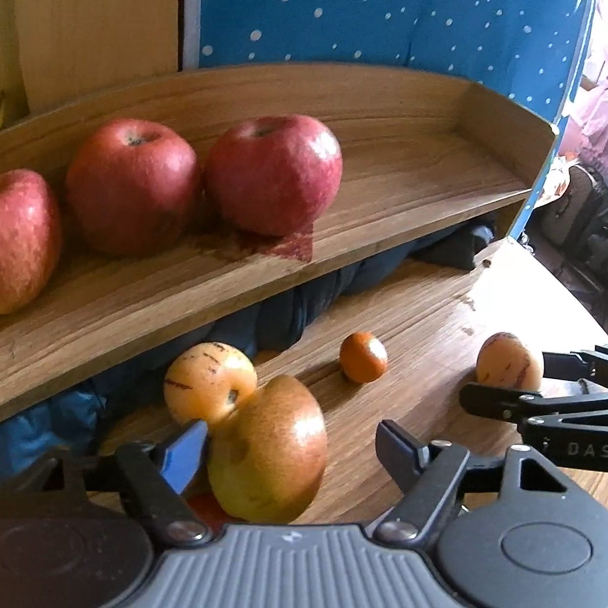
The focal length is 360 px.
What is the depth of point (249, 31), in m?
0.156
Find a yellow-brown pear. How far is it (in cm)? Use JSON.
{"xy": [270, 451], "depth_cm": 13.5}
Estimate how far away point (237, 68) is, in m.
0.168
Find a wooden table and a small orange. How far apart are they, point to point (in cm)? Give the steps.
Wooden table: pixel (436, 322), depth ≈ 24.6 cm
Small orange: pixel (362, 357), depth ≈ 19.8 cm
Offset across the image ≈ 6.8 cm
Depth offset = 24.6 - 19.8 = 4.8 cm
Total distance = √(offset across the image² + depth offset²) = √(6.8² + 4.8²) = 8.3 cm
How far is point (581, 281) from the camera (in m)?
1.454
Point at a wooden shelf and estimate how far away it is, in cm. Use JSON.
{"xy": [411, 161], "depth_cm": 25.2}
